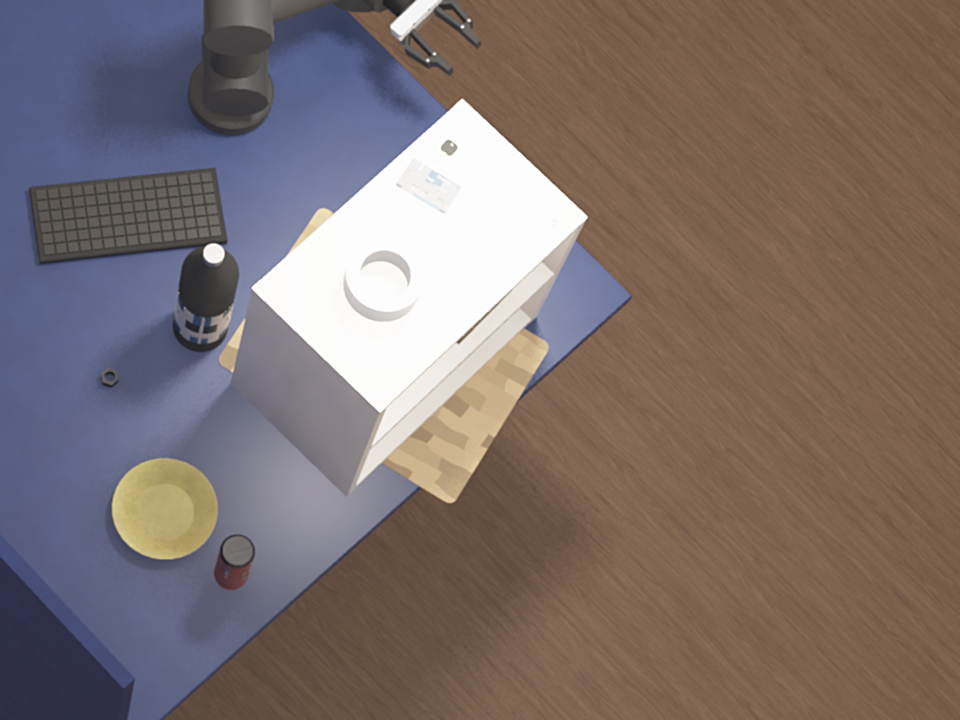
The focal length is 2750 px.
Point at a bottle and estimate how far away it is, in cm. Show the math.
Pixel: (205, 298)
Edges: (177, 293), (233, 302)
Size in the image = sqrt((233 - 177)^2 + (302 - 293)^2) = 57 px
True size ≈ 8.7 cm
Distance = focal length * true size / size in the image = 2750 * 8.7 / 57 = 419.7 cm
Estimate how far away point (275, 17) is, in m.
4.235
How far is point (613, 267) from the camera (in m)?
5.371
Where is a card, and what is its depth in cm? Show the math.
Pixel: (428, 186)
Edges: (404, 171), (453, 200)
Size in the image = sqrt((453 - 404)^2 + (200 - 171)^2) = 57 px
True size ≈ 8.4 cm
Distance = focal length * true size / size in the image = 2750 * 8.4 / 57 = 405.3 cm
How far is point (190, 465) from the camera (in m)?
4.264
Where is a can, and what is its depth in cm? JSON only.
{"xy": [234, 562], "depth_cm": 410.7}
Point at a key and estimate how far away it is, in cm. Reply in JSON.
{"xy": [447, 149], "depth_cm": 407.6}
